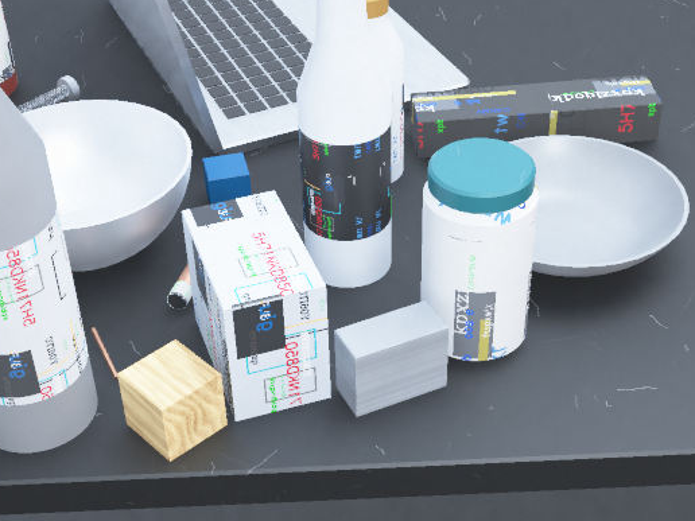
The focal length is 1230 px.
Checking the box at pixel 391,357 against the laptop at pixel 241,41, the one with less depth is the box.
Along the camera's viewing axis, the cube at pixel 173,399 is 69.9 cm out.
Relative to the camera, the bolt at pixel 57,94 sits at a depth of 104.1 cm.
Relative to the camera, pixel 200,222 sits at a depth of 75.6 cm.
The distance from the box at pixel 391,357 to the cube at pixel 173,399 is 13.1 cm.
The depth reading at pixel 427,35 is 113.3 cm.
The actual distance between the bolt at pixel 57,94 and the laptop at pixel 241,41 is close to 17.7 cm.
